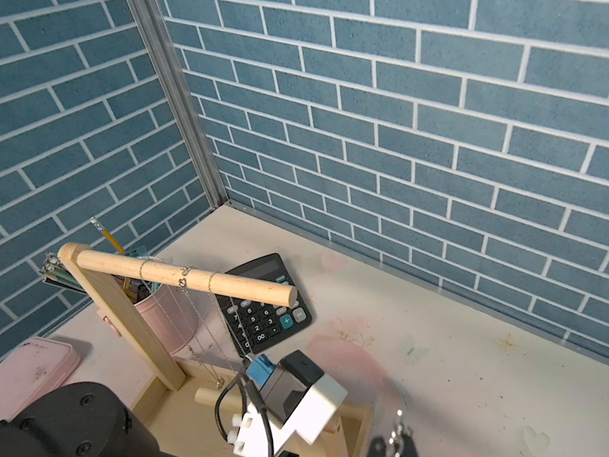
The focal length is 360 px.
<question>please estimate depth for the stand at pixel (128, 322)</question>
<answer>Looks like 0.476 m.</answer>
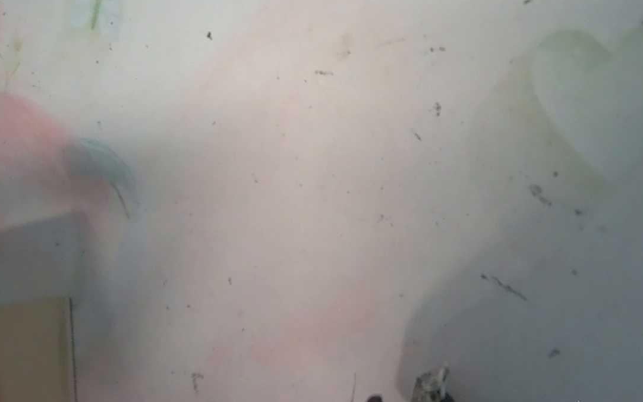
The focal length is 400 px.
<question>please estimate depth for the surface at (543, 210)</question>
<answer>Looks like 0.085 m.</answer>
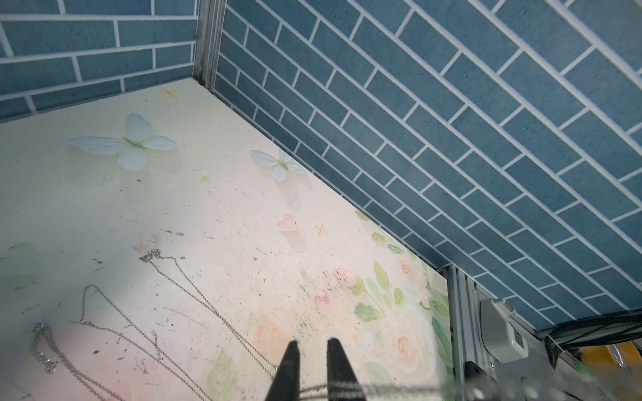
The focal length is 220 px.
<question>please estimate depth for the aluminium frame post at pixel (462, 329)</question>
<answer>Looks like 0.450 m.</answer>
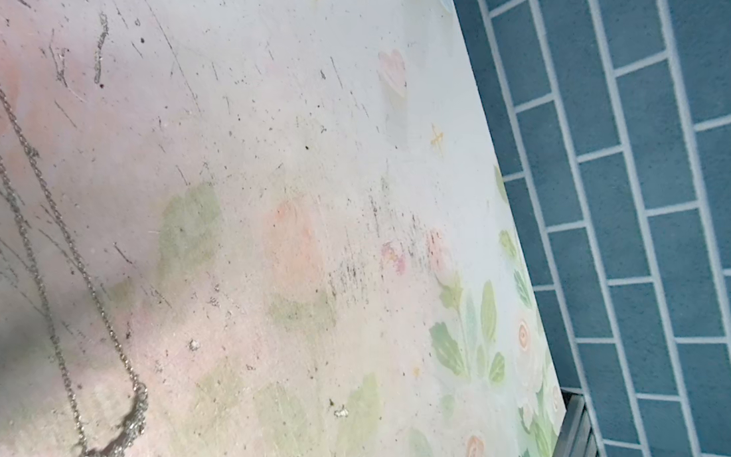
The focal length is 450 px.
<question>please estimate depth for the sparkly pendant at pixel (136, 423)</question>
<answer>Looks like 0.138 m.</answer>
